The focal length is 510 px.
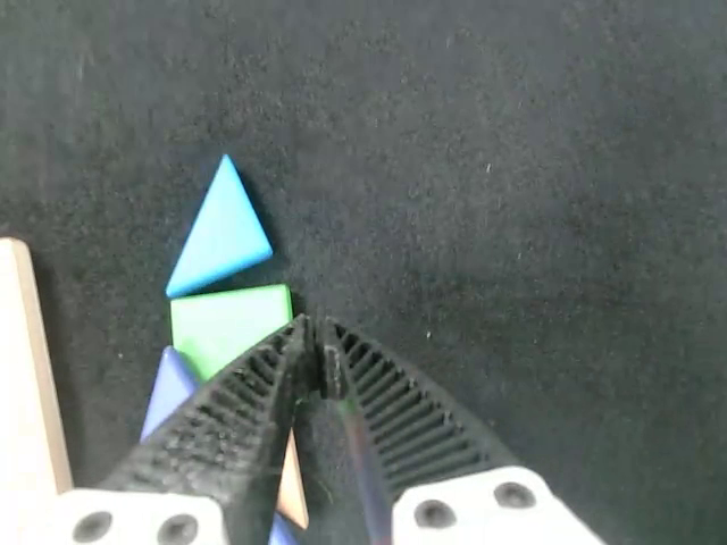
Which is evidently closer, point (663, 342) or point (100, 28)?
point (663, 342)

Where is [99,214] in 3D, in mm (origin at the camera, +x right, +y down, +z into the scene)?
(-87, -17, 174)

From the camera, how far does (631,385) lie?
0.161 m

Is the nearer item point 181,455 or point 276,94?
point 181,455

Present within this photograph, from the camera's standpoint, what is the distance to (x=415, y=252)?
170 millimetres

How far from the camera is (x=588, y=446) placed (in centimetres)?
15.8

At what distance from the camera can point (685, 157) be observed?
174mm

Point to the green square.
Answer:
[226, 323]

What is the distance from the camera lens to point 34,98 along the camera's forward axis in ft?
0.599

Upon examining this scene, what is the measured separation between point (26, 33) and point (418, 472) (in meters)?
0.204

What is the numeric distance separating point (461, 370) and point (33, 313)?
138 millimetres

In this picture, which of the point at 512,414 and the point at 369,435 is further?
the point at 512,414

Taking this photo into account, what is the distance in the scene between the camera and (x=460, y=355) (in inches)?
6.44

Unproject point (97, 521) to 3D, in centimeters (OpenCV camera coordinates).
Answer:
(-3.7, 3.6, 7.3)

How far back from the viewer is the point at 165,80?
0.182 metres

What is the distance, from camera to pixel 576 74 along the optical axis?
17.9 cm

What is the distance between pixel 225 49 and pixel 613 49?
13.6 centimetres

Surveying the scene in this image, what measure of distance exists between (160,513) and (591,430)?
5.22 inches
